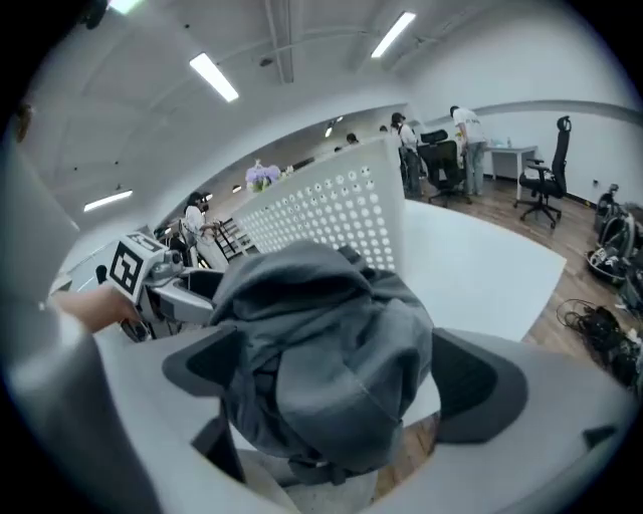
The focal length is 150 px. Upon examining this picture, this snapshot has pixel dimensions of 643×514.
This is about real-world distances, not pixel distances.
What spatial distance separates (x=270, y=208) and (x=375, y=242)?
0.18 meters

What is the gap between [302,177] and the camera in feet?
0.60

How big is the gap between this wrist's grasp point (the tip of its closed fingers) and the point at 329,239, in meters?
0.16

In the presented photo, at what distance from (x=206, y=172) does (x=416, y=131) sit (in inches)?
236.10

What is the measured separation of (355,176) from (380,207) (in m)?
0.05

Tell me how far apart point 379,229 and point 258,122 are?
168.77 inches

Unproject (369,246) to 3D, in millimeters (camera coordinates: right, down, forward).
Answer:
(65, -14, 220)

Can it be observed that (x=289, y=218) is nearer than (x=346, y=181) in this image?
No

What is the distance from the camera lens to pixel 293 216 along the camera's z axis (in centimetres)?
23.9

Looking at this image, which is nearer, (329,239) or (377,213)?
(377,213)

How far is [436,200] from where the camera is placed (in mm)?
2229

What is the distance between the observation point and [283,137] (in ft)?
9.77

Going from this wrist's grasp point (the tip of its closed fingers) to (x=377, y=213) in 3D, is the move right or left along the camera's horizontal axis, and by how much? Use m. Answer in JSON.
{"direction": "right", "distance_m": 0.072}

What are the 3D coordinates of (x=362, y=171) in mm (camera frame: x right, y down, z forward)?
(41, -96, 155)

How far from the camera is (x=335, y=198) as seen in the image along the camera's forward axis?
0.625 feet

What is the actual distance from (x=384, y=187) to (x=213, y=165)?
450.7 cm

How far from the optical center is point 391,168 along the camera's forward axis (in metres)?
0.14

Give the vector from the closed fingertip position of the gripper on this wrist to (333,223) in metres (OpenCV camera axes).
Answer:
(0.018, -0.101, 0.112)

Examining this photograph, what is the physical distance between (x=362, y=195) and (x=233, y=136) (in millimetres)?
4371

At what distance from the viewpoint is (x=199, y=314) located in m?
0.11

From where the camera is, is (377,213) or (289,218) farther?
(289,218)

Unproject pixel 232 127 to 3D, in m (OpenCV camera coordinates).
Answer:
(-2.208, -3.036, 2.600)

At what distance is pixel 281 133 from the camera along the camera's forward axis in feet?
9.53

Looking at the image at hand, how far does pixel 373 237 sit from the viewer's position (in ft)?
0.68
